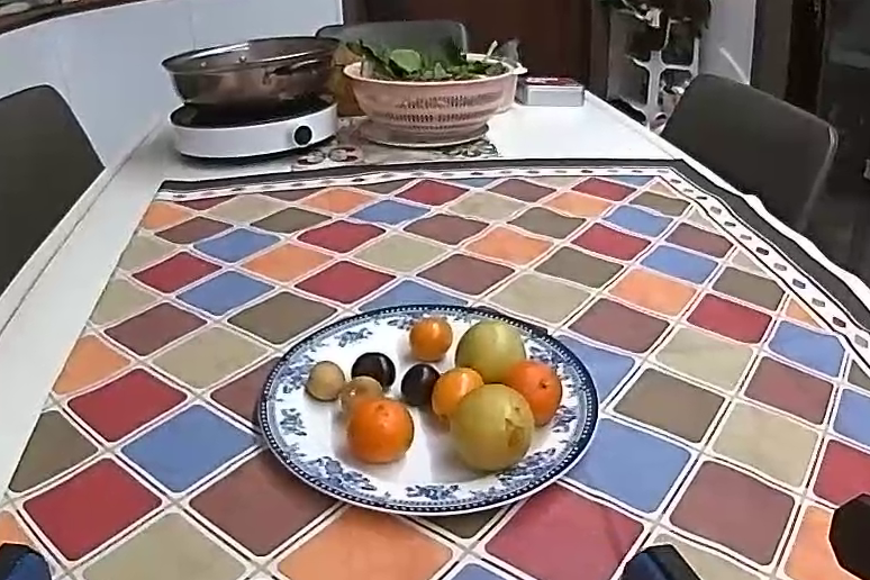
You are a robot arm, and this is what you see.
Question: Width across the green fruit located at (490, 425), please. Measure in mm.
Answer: about 47 mm

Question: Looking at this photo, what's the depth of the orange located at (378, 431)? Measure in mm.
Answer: about 391 mm

